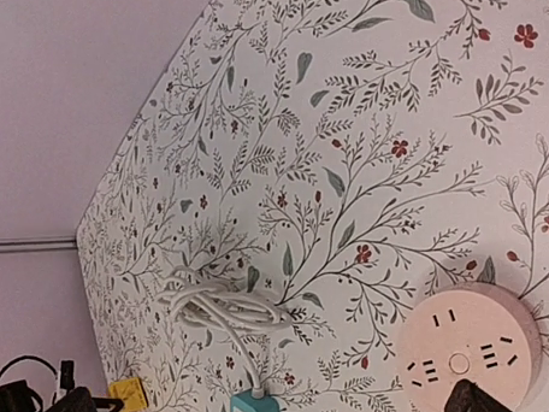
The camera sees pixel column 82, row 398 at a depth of 8.7 cm.
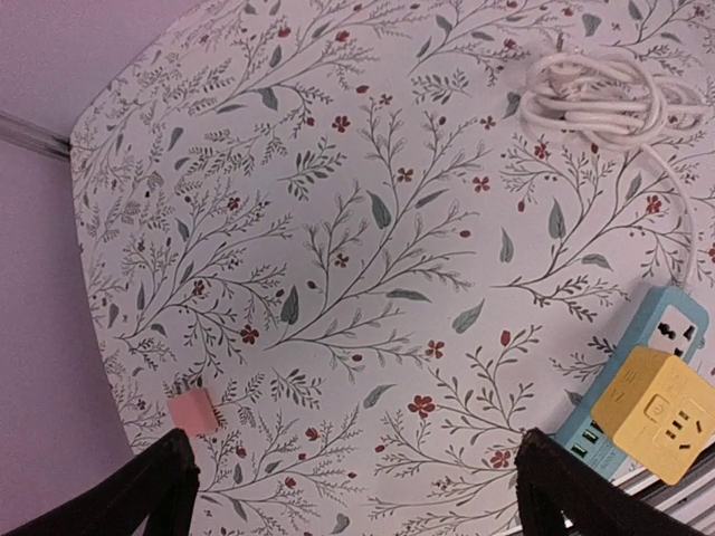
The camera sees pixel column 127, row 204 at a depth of 41.1 cm.
